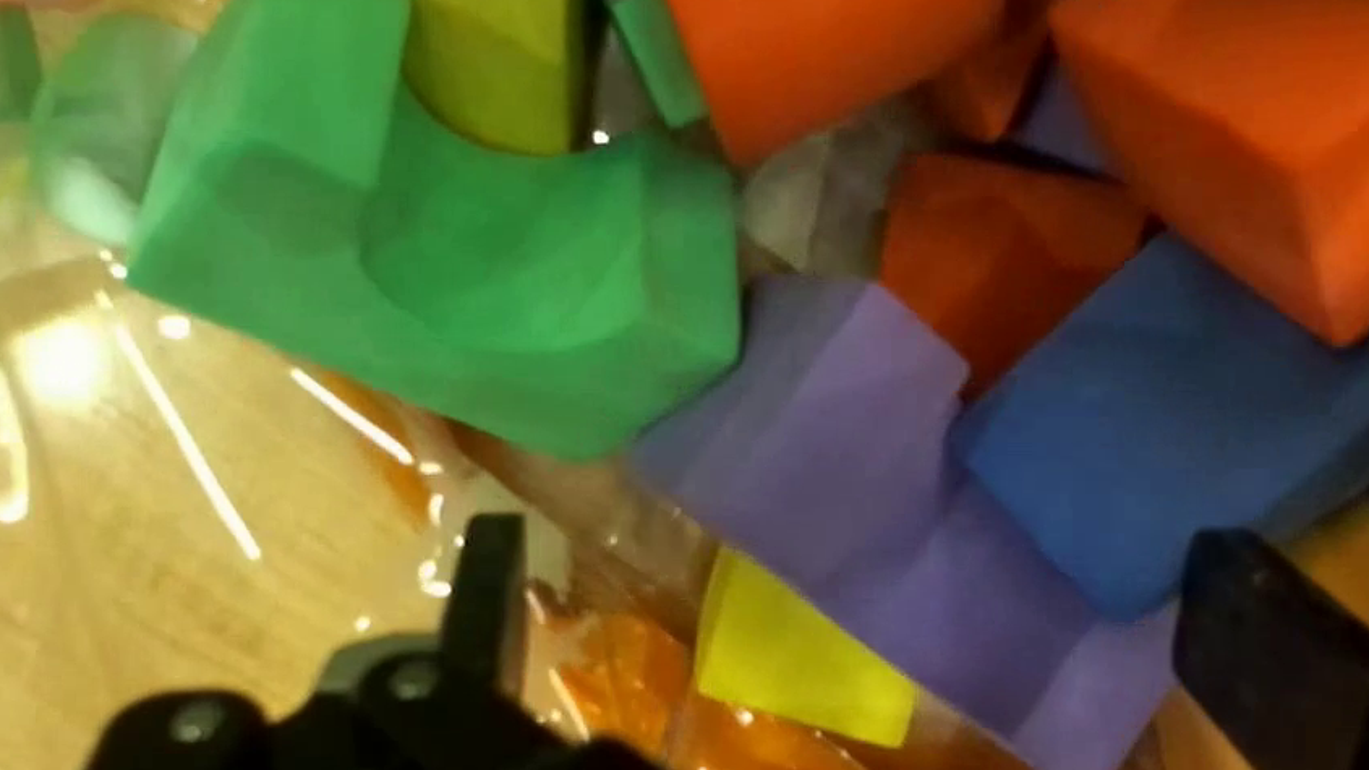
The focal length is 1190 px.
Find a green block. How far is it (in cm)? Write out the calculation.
Location: (498, 281)
Edges: (182, 89), (738, 323)
Apparent size = sqrt((738 - 182)**2 + (323 - 89)**2) = 603 px
Actual size ~ 8.1 cm
Depth = focal length * actual size / apparent size = 1190 * 8.1 / 603 = 16.0 cm
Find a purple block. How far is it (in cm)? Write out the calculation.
Location: (801, 459)
Edges: (738, 366), (1169, 685)
Apparent size = sqrt((1169 - 738)**2 + (685 - 366)**2) = 536 px
Actual size ~ 7.6 cm
Depth = focal length * actual size / apparent size = 1190 * 7.6 / 536 = 16.9 cm
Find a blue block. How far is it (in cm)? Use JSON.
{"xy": [1175, 423], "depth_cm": 15.0}
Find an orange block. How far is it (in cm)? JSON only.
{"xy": [1275, 91], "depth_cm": 12.8}
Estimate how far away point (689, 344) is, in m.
0.163
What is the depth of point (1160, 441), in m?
0.150
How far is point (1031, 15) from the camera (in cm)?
15.4
